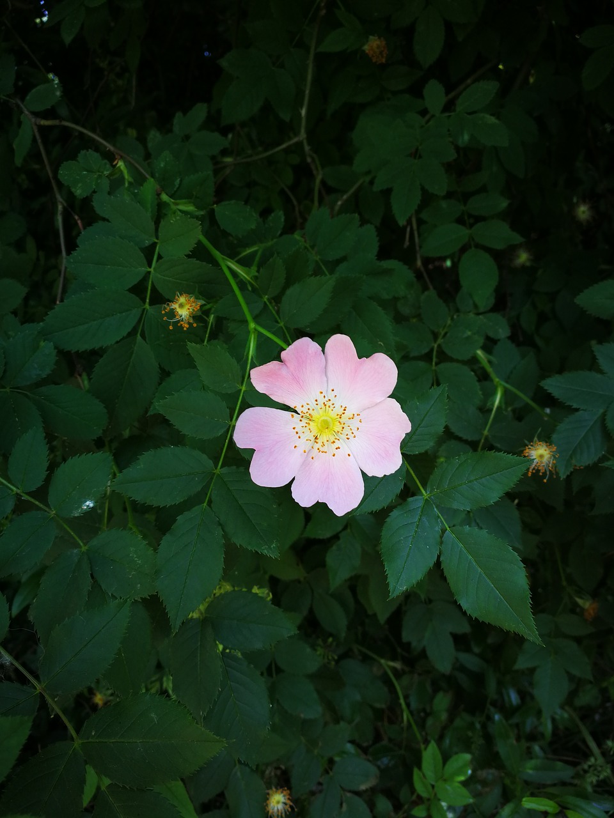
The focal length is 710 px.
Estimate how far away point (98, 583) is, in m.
0.19
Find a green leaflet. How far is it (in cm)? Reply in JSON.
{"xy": [149, 741], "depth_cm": 16.6}
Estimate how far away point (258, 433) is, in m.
0.19
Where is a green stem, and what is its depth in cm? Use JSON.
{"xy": [239, 294], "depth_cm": 20.2}
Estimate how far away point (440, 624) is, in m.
0.31
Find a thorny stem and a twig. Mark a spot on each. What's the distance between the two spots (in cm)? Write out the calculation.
Thorny stem: pixel (57, 195), depth ≈ 26.4 cm
Twig: pixel (417, 251), depth ≈ 30.9 cm
Difference across the image ≈ 14.3 cm
Depth difference = 30.9 - 26.4 = 4.5 cm
Straight-line distance = √(difference across the image² + depth difference²) = √(14.3² + 4.5²) = 15.0 cm
